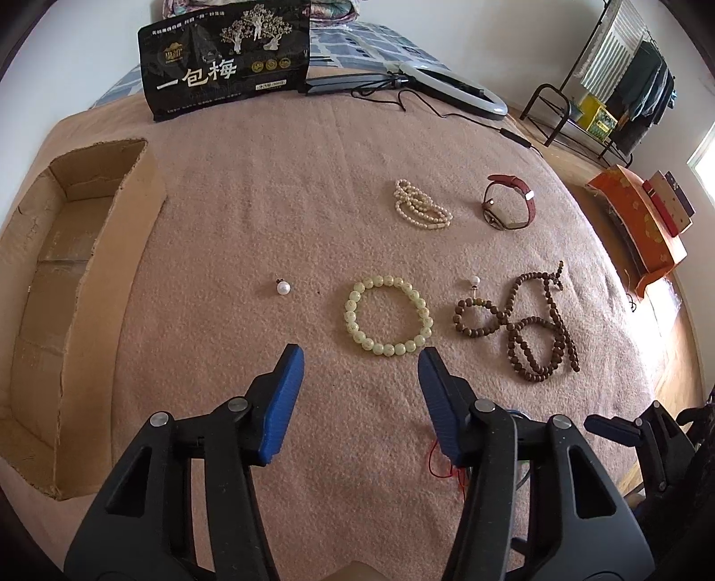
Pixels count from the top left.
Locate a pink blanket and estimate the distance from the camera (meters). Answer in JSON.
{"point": [357, 201], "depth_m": 0.23}

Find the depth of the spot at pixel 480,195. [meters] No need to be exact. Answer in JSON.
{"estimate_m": 0.28}

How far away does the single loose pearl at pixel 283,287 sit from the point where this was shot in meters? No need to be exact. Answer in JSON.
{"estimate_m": 0.18}

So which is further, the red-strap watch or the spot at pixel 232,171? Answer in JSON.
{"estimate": "red-strap watch"}

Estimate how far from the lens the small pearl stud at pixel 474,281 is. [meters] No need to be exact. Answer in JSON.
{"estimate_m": 0.21}

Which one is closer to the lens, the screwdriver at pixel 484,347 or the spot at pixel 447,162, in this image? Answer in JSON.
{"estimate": null}

